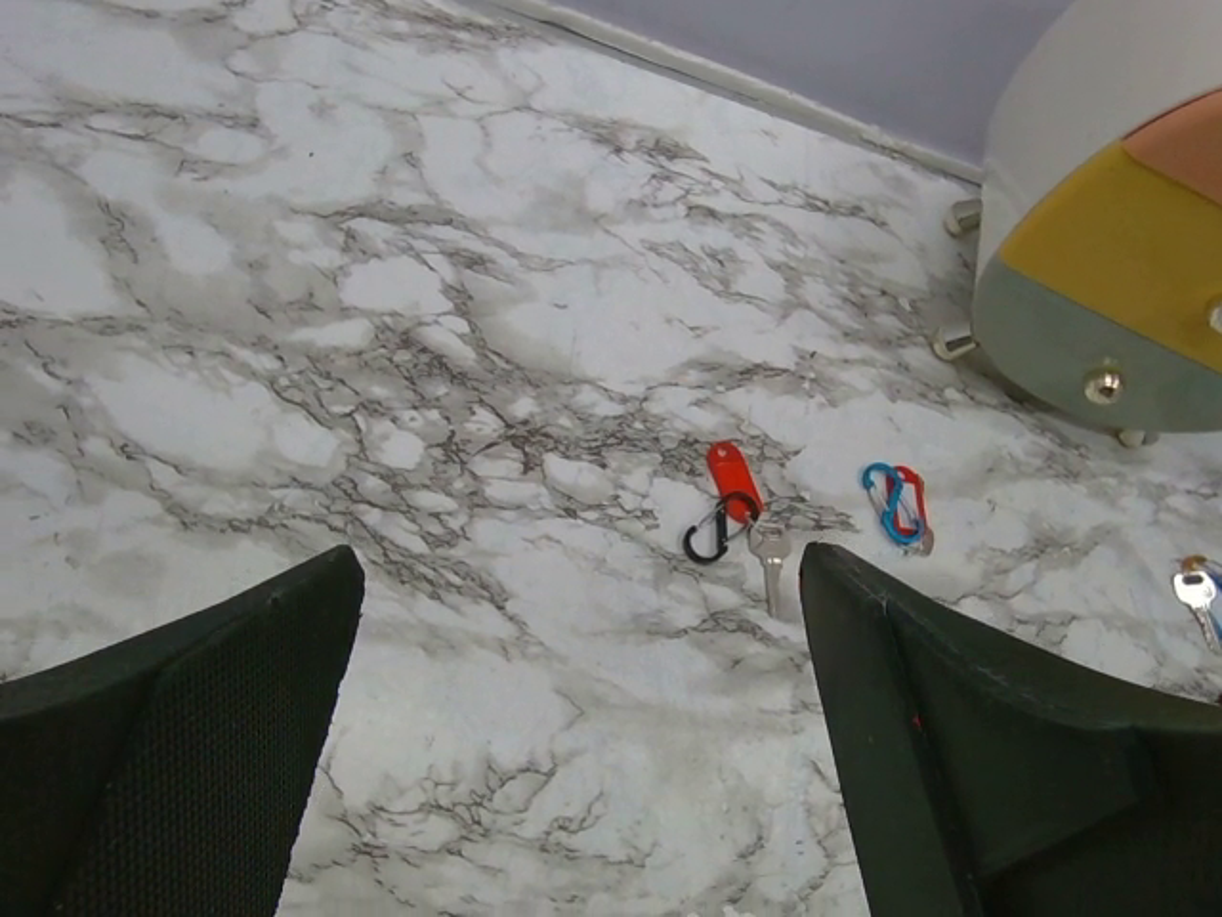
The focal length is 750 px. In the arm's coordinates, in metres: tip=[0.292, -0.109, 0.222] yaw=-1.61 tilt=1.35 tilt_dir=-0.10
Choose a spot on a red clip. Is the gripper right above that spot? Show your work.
Red clip: pixel (728, 467)
Spot straight below the gripper: (468, 717)
Offset right in the image ≈ 0.132 m
Offset up in the image ≈ 0.139 m
Image right, in the arm's axes = (cos(yaw), sin(yaw)) = (cos(-1.61), sin(-1.61)) = (-0.039, -0.999)
Image up, in the arm's axes = (-sin(yaw), cos(yaw)) = (0.999, -0.039)
Move = offset right × image right + offset up × image up = 0.132 × (-0.039, -0.999) + 0.139 × (0.999, -0.039) = (0.134, -0.137) m
New position = tip + move = (0.292, -0.109) + (0.134, -0.137) = (0.426, -0.246) m
Distance to move = √(0.134² + (-0.137)²) = 0.192 m
Lined up (within 0.02 m)? 0.192 ≥ 0.02, so no
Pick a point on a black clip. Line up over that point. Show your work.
Black clip: pixel (715, 516)
Spot straight below the gripper: (468, 717)
Offset right in the image ≈ 0.122 m
Offset up in the image ≈ 0.109 m
Image right, in the arm's axes = (cos(yaw), sin(yaw)) = (cos(-1.61), sin(-1.61)) = (-0.039, -0.999)
Image up, in the arm's axes = (-sin(yaw), cos(yaw)) = (0.999, -0.039)
Move = offset right × image right + offset up × image up = 0.122 × (-0.039, -0.999) + 0.109 × (0.999, -0.039) = (0.104, -0.126) m
New position = tip + move = (0.292, -0.109) + (0.104, -0.126) = (0.396, -0.235) m
Distance to move = √(0.104² + (-0.126)²) = 0.163 m
Lined up before moving (within 0.02 m)? 0.163 ≥ 0.02, so no
